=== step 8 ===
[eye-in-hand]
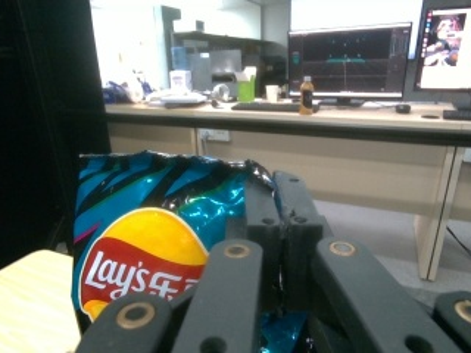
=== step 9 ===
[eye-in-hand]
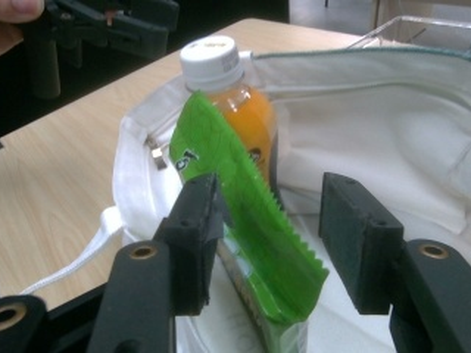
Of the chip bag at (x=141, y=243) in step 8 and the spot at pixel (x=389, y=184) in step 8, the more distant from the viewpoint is the spot at pixel (x=389, y=184) in step 8.
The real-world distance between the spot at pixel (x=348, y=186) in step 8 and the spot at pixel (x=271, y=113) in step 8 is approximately 0.49 m.
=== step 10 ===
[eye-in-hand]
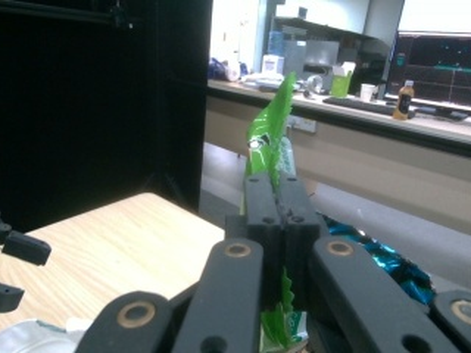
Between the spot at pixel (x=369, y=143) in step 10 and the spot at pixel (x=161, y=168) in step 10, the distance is 1.04 m.
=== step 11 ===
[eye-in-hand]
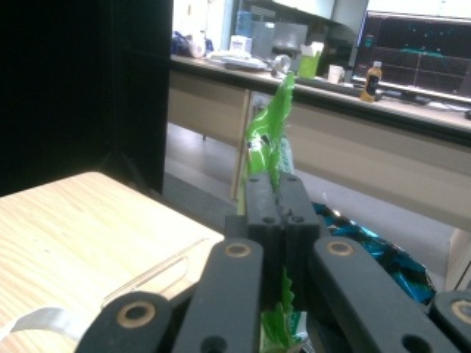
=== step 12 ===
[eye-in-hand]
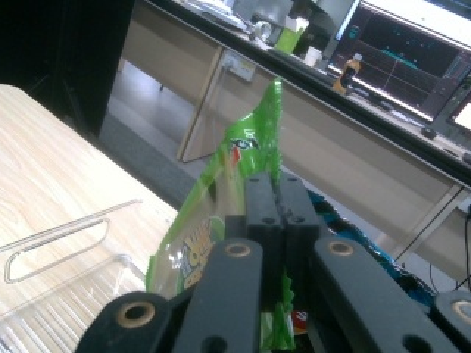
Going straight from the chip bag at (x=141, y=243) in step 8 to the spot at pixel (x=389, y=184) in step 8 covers 1.46 m.
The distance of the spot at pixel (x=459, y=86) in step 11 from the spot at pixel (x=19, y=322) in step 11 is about 1.78 m.
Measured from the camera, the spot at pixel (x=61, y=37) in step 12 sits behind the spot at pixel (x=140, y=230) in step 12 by 0.87 m.
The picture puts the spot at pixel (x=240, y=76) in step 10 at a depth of 2.13 m.
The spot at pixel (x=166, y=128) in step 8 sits 1.72 m from the camera.
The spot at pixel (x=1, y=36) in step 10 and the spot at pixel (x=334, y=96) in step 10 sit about 1.54 m from each other.
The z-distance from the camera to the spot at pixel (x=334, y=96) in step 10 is 1.82 m.
